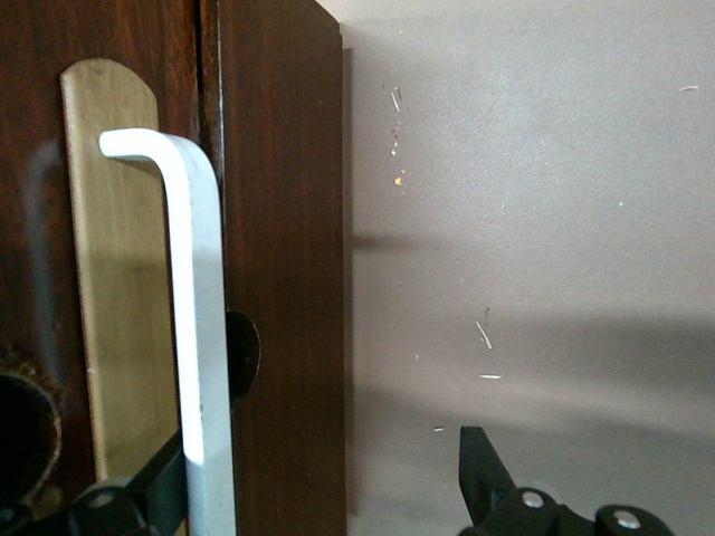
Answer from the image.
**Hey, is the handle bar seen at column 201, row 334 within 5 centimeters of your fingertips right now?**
Nope.

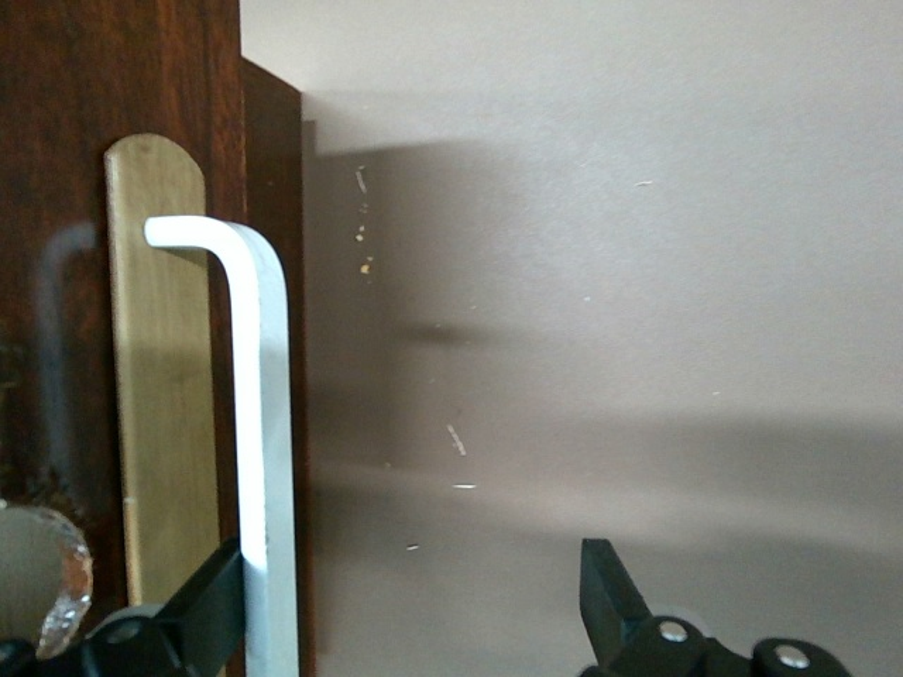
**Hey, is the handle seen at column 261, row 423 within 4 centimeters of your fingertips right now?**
Nope.

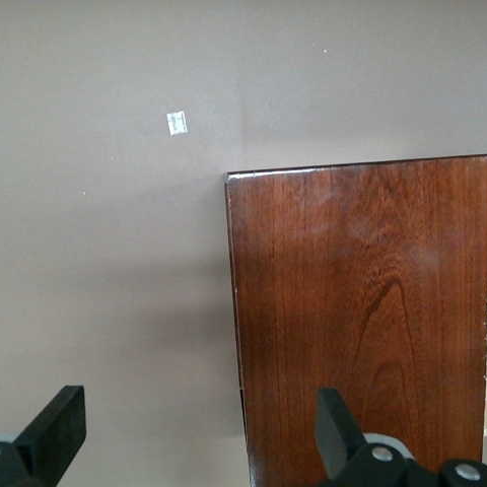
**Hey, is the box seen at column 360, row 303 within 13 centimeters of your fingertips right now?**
Nope.

